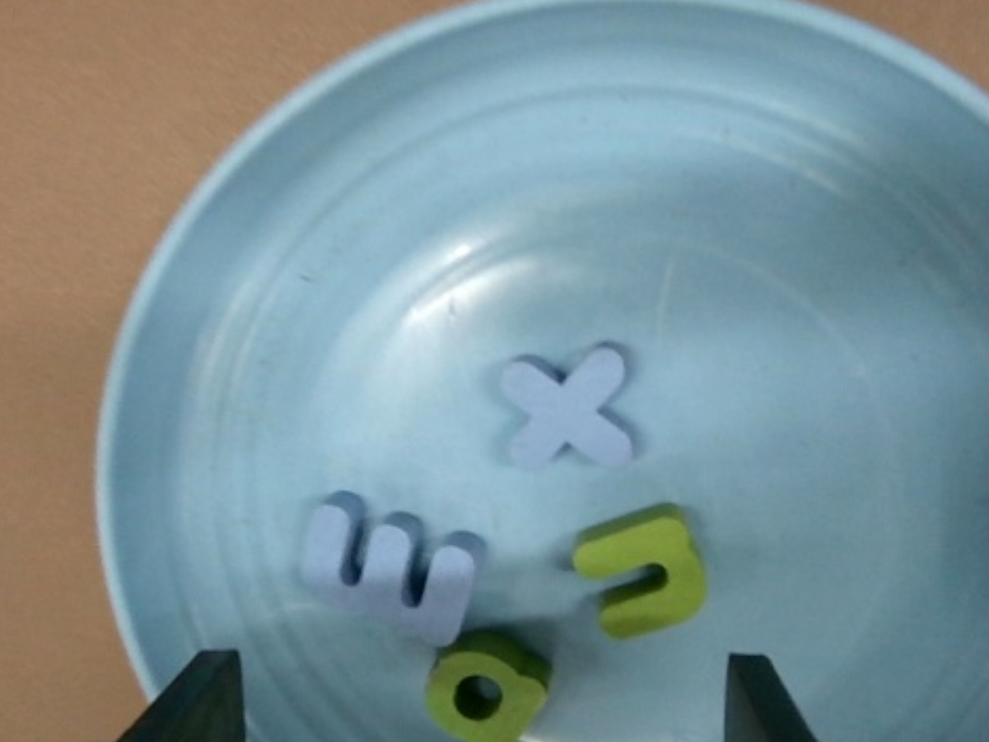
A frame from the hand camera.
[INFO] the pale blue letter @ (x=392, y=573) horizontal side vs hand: Left.
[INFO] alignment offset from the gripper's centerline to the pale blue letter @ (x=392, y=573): 2.0 cm left, then 2.3 cm up.
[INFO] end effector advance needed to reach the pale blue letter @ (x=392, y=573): 1.0 cm.
